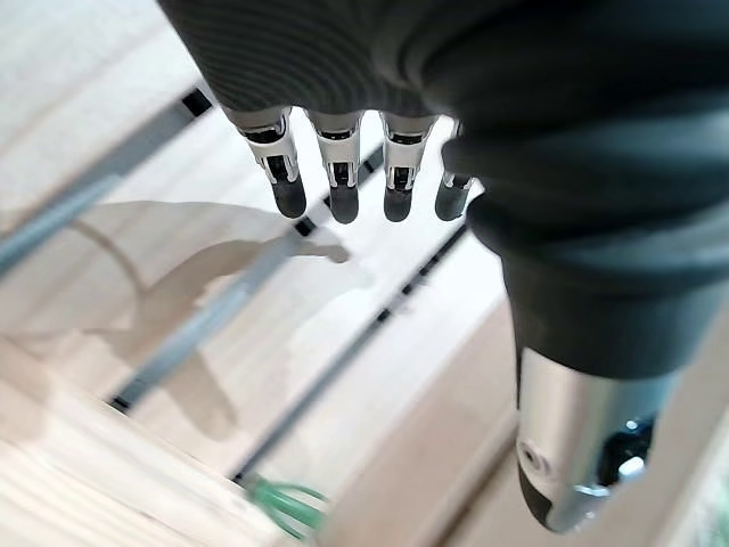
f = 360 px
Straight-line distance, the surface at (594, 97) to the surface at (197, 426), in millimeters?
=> 209
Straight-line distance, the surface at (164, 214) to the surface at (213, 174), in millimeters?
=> 28
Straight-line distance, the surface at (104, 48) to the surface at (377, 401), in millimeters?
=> 217
